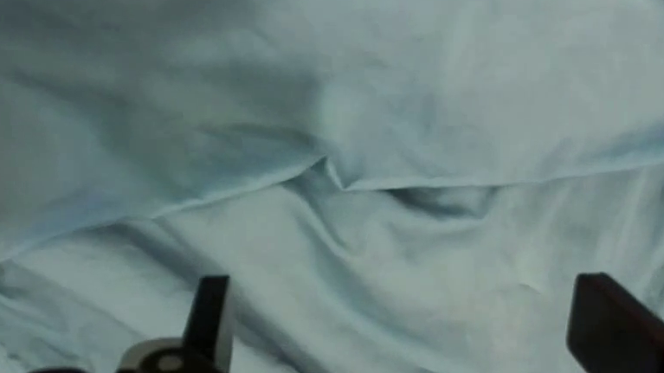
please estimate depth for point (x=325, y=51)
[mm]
267mm
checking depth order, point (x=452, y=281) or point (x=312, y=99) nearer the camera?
point (x=312, y=99)
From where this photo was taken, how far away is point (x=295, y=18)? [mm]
256mm
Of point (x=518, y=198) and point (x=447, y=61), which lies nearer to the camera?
point (x=447, y=61)
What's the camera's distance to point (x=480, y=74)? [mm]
294mm
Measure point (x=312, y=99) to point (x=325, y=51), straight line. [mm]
21mm
